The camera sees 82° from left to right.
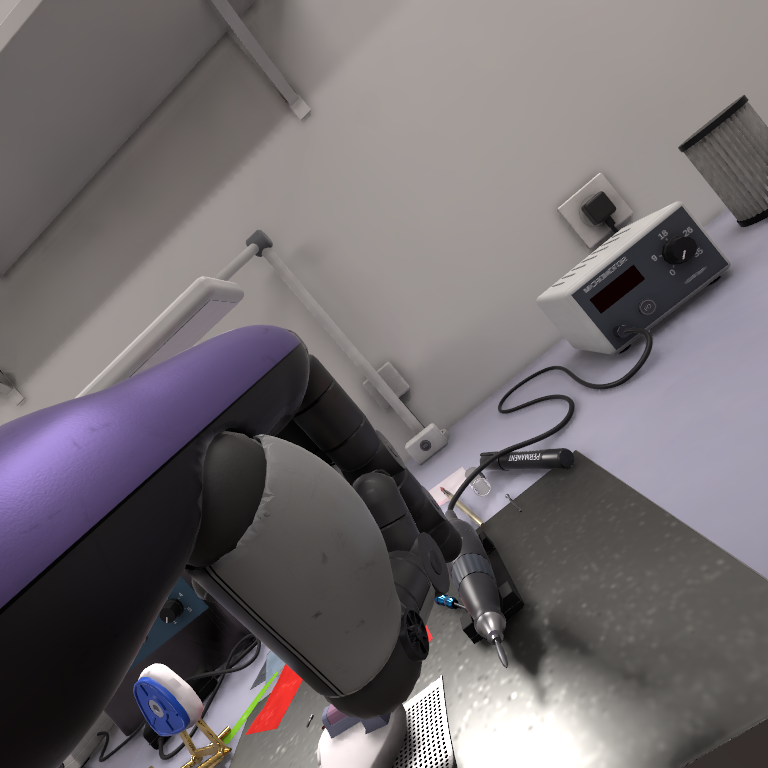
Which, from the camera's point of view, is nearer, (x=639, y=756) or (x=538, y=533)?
(x=639, y=756)

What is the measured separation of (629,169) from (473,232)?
10.14 inches

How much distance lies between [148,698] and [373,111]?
815mm

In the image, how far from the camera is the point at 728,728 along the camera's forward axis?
0.472 ft

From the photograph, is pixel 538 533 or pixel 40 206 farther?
pixel 40 206

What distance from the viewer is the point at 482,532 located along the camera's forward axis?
1.128 ft

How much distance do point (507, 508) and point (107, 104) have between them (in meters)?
0.824

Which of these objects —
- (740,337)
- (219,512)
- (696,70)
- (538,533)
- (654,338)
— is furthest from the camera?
(696,70)

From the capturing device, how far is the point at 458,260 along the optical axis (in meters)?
0.747

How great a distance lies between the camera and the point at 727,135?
0.516 meters

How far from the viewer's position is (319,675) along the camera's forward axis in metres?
0.136

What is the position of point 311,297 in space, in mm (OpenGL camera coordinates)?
(-117, 140, -719)

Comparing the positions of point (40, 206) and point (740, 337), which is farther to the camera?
point (40, 206)

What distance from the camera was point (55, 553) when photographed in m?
0.078

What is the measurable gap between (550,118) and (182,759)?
37.17 inches

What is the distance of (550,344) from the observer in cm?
75.0

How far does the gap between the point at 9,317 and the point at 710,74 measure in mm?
1267

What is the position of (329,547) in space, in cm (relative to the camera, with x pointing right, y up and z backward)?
(-1.6, -4.7, -12.8)

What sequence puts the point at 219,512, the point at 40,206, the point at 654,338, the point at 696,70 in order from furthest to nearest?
the point at 40,206 > the point at 696,70 > the point at 654,338 > the point at 219,512

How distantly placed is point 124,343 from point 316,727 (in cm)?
74.7

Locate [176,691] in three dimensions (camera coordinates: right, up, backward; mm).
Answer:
(-168, -249, -360)

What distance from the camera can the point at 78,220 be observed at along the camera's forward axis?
804mm

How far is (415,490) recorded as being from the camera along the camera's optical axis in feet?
0.816
